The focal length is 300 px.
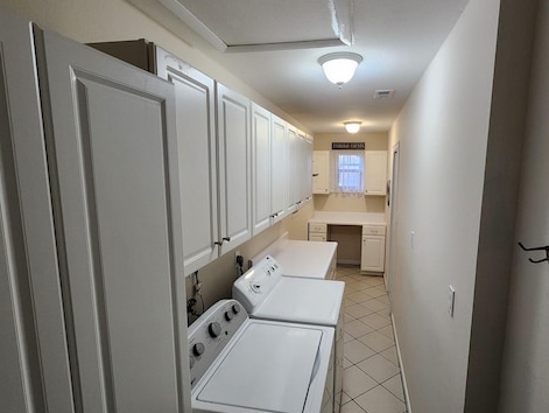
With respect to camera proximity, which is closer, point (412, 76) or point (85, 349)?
point (85, 349)

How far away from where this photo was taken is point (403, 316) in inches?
102

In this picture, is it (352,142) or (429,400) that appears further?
(352,142)

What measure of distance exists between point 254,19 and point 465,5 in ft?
3.03

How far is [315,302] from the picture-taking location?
6.93 feet

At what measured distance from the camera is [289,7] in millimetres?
1313

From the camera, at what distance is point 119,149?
0.73 m

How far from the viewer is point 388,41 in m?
1.57

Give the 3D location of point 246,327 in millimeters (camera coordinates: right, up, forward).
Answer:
(-153, -726, 1845)

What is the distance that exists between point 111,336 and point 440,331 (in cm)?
141

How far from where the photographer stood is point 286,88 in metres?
2.60

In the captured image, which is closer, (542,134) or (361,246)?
(542,134)

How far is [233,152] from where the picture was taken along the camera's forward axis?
62.9 inches

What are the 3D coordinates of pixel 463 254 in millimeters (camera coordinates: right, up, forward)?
(754, -192, 1111)

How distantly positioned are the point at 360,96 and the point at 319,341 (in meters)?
2.19

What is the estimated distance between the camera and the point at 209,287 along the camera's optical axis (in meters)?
2.07

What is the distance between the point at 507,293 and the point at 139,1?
184 centimetres

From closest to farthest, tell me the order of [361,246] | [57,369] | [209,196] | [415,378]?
[57,369]
[209,196]
[415,378]
[361,246]

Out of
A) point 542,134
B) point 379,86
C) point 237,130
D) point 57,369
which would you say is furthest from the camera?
point 379,86

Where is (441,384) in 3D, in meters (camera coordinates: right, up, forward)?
(0.81, -0.86, 1.36)

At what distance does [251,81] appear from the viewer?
245 cm

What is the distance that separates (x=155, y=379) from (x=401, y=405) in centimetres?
216

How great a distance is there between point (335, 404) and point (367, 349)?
4.06 feet
